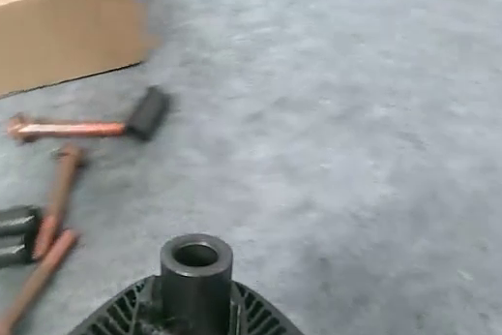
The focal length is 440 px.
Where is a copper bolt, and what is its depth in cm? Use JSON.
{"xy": [23, 128], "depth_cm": 28.0}
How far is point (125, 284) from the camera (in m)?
0.243
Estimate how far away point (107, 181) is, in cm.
27.3
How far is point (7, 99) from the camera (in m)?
0.310
